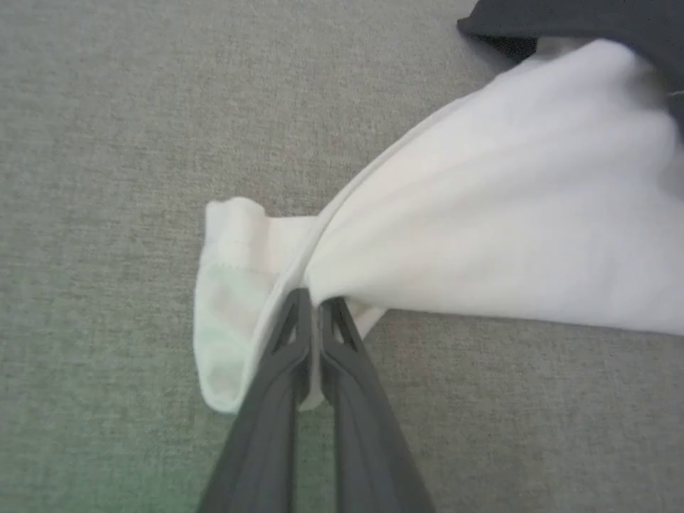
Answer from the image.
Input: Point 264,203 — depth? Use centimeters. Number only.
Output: 11.4
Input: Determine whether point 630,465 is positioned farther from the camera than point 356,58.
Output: no
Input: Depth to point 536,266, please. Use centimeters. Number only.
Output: 11.5
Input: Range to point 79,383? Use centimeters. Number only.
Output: 8.5
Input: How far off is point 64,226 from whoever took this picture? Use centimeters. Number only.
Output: 9.7
